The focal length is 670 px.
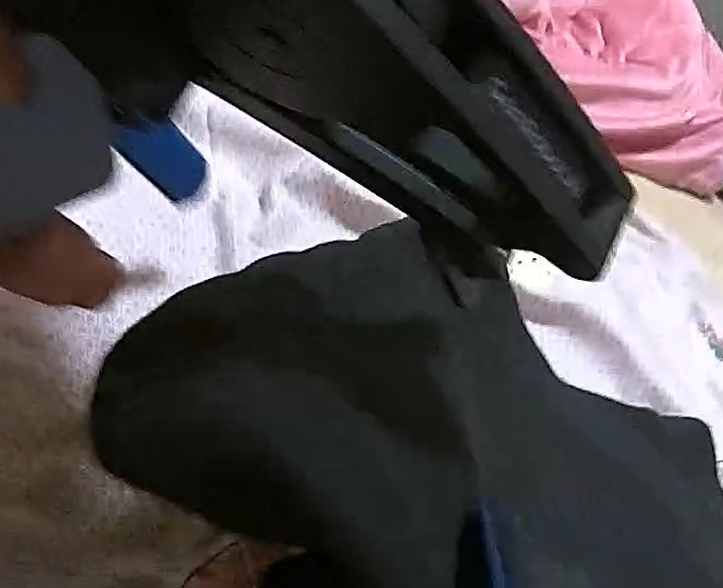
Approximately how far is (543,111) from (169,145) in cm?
14.3

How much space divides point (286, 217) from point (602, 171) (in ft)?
0.661

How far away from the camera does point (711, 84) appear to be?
1270 millimetres

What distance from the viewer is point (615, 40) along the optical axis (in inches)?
45.82

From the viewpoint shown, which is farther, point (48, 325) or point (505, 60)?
point (48, 325)

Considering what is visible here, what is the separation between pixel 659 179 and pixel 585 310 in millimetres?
891

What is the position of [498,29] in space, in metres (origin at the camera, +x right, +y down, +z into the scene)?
(0.018, -0.037, 0.086)

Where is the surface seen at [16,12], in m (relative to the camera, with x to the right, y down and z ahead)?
(-0.046, -0.038, 0.074)

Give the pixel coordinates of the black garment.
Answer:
(342, 433)

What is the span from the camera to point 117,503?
0.494ft

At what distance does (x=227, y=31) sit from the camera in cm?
8.5

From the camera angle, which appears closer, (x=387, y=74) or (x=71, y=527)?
(x=387, y=74)

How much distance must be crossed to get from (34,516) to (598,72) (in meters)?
0.982

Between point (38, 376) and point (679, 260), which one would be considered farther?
point (679, 260)

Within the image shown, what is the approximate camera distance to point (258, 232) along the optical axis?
0.909 ft

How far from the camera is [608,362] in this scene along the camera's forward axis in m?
0.316

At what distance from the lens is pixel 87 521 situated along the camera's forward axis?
0.143 meters

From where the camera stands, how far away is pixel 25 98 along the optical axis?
8.4 cm
